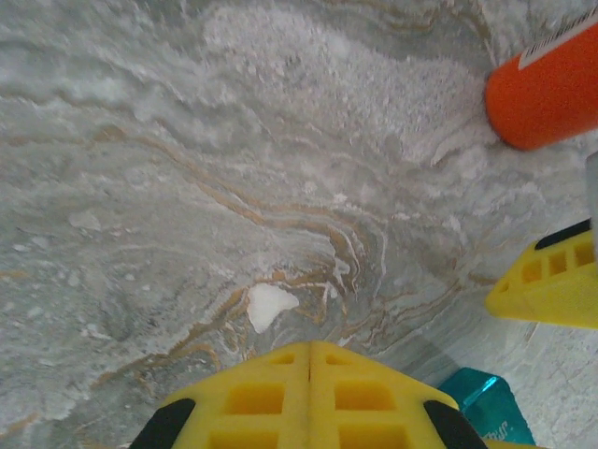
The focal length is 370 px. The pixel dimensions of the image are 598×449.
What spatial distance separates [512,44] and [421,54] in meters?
0.070

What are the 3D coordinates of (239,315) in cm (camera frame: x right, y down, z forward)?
(-2.6, 3.6, 14.7)

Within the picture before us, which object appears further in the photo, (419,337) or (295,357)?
(419,337)

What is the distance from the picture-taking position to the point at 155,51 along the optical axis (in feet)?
0.490

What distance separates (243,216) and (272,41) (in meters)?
0.083

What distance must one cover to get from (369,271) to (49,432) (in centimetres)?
13.4

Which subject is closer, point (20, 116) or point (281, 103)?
point (20, 116)

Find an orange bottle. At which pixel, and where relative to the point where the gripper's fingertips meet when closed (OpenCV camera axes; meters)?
(551, 89), offset (0.115, -0.099, 0.077)

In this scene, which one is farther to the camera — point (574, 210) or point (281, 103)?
point (574, 210)

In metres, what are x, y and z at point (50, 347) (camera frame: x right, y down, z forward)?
(-0.087, 0.042, 0.125)

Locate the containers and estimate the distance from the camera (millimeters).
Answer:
(486, 404), 155 millimeters

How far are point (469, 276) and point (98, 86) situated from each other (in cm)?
18.9

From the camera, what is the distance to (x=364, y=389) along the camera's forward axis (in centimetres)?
7.0

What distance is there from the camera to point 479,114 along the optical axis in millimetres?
204

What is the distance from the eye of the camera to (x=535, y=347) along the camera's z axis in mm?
196

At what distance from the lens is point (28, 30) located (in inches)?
5.31

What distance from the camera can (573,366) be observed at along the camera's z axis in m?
0.203

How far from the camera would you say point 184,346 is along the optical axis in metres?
0.139

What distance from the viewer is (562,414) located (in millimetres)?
197
